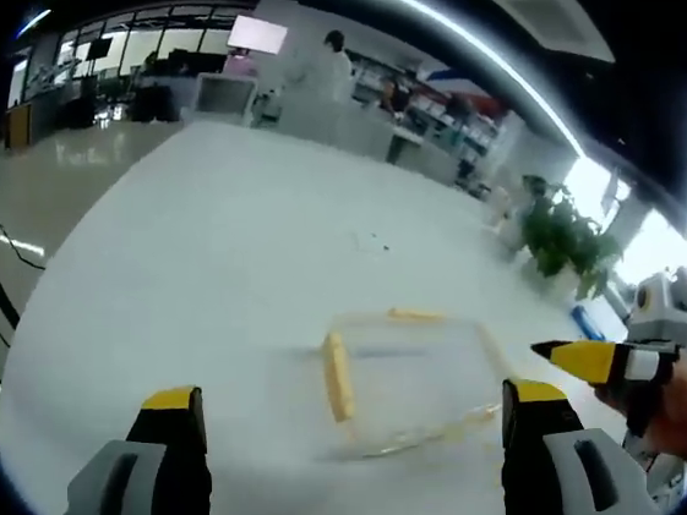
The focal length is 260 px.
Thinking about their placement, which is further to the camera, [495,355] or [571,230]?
[571,230]

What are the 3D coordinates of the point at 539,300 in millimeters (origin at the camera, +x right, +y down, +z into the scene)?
(517, 109, 538)

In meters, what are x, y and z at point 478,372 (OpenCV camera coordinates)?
(0.177, 0.151, 0.286)

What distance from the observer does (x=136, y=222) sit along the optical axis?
28.2 cm

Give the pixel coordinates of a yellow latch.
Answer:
(338, 374)

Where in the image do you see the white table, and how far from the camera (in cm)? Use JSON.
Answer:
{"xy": [224, 242], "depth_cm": 31.8}

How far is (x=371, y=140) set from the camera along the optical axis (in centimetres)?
95.1

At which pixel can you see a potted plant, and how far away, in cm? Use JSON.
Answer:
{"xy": [561, 236], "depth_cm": 51.8}

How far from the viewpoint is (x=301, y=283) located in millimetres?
312

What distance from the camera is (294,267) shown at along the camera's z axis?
0.330m

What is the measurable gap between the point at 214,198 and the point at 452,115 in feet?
15.605

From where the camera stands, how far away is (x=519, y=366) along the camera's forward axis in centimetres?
31.8

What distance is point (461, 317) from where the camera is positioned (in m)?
0.366

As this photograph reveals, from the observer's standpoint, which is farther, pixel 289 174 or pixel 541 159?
pixel 541 159

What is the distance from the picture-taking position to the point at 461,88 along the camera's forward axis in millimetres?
3923

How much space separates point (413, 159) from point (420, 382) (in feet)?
9.596

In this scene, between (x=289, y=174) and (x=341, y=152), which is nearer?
(x=289, y=174)

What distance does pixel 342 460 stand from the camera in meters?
0.164

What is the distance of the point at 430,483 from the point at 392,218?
0.497 metres

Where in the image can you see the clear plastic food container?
(414,378)

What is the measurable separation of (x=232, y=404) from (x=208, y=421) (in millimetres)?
26
